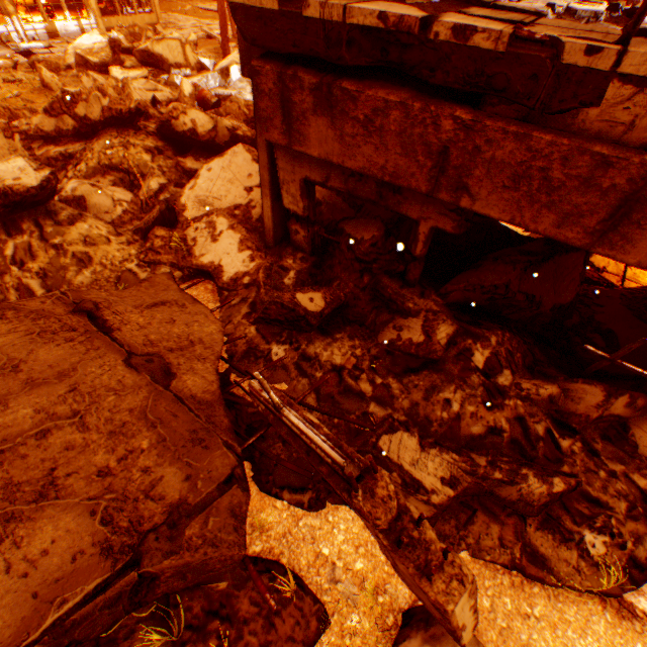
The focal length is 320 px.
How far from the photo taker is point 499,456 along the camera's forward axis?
3062 millimetres

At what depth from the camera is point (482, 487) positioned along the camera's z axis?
2.94 metres

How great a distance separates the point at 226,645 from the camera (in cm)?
229

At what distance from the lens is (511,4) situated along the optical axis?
122 inches

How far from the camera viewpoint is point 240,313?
4.16 m

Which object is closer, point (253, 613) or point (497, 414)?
point (253, 613)

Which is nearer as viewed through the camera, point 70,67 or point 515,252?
point 515,252

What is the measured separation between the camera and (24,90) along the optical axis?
35.6 ft

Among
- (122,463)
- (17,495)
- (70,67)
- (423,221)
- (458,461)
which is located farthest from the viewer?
(70,67)

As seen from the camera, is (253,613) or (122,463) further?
(253,613)

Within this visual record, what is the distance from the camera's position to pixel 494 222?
161 inches

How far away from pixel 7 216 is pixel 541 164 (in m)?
5.87

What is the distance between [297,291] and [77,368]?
219cm

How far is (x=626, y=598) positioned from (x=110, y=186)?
325 inches

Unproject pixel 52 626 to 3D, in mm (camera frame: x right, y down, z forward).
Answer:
(-1068, 1191, 1272)

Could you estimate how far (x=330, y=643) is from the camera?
2.41m

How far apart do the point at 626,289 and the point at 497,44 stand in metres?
4.26

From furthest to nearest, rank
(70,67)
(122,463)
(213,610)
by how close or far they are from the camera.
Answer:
(70,67)
(213,610)
(122,463)

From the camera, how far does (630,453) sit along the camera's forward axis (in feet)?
10.7

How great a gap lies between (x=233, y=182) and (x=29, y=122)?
15.4 ft

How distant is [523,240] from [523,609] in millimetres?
3852

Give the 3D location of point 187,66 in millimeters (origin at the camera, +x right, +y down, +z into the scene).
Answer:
(-4972, -9407, 11828)

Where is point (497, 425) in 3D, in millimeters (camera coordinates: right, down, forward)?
(1757, 1024, 3260)
